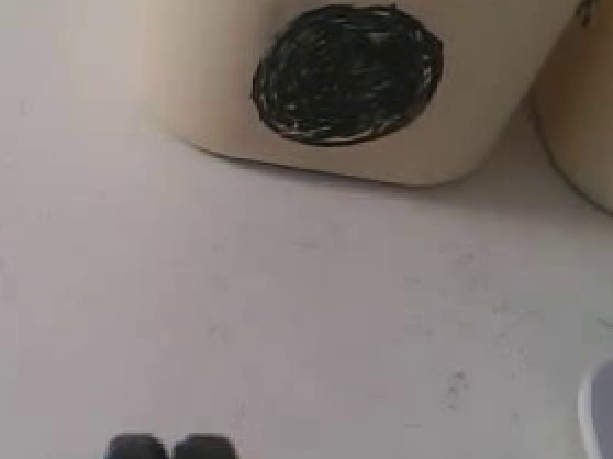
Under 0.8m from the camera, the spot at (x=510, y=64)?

yes

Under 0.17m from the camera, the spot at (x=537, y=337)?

no

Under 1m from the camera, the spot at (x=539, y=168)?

yes

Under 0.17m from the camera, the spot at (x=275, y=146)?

no

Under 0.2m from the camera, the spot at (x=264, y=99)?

no

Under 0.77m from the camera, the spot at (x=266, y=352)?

yes

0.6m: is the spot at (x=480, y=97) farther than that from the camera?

no

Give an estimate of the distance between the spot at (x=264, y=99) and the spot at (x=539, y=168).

0.153m

